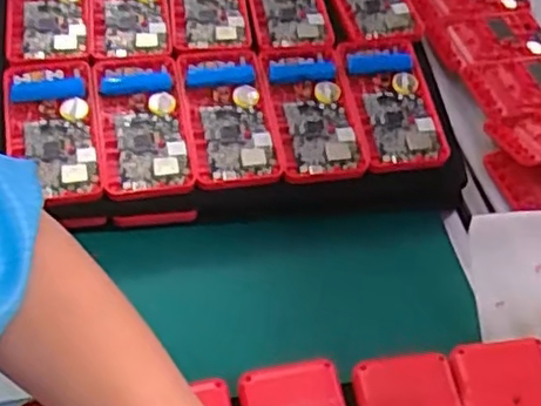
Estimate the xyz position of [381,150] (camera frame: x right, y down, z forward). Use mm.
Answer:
(81, -38, 533)

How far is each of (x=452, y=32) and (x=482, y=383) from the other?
1.108 feet

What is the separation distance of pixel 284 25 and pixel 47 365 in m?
0.336

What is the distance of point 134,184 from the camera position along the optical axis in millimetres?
499

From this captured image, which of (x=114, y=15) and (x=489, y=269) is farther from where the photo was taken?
(x=114, y=15)

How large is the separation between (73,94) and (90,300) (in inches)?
7.96

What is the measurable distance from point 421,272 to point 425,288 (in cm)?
1.1

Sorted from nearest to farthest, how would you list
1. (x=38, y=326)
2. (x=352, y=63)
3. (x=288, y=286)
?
(x=38, y=326) → (x=288, y=286) → (x=352, y=63)

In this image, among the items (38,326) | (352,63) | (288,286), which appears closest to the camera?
(38,326)

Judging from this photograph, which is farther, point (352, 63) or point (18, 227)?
point (352, 63)

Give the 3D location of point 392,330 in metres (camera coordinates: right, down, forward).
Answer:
(0.084, 0.087, 0.504)

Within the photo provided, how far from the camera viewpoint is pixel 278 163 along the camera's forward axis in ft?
1.684

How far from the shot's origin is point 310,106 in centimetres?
54.8

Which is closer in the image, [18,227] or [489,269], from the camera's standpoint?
[18,227]

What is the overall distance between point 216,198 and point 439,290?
0.170 m

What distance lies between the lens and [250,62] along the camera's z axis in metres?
0.563

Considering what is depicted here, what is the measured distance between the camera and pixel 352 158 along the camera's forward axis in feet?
1.718

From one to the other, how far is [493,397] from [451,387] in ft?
0.084

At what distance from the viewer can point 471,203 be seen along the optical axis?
56.8 centimetres

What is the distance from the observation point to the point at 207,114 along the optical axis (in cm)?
53.5

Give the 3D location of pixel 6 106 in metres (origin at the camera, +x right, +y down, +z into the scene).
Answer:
(-0.189, -0.069, 0.526)

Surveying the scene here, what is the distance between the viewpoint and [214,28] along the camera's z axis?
1.911 feet

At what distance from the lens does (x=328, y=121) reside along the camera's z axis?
54.3cm
